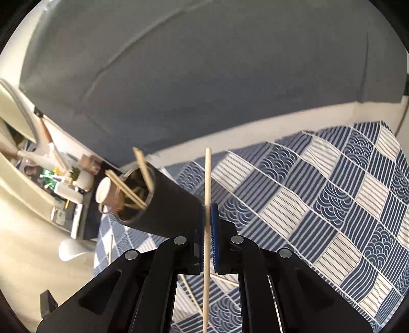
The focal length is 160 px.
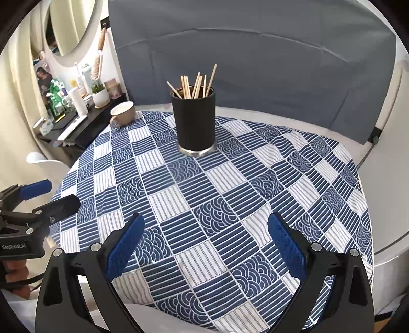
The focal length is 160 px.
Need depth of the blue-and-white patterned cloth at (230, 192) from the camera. 35.2 centimetres.
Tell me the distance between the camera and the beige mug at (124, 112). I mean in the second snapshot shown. 50.2 centimetres.
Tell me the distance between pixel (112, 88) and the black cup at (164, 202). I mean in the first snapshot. 30.1 centimetres.
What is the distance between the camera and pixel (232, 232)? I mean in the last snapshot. 29.1 centimetres.
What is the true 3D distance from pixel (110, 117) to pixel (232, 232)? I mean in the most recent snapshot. 67.2 centimetres.
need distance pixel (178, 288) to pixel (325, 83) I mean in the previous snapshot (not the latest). 55.6 centimetres.
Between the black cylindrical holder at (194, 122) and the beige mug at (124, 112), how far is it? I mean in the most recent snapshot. 32.8 centimetres.
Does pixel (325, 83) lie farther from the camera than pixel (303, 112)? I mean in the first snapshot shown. No.
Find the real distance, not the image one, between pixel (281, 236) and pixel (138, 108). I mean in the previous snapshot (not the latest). 42.5 centimetres.
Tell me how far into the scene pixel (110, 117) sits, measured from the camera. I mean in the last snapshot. 59.1 centimetres.
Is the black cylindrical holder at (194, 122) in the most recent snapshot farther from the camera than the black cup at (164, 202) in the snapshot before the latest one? Yes.
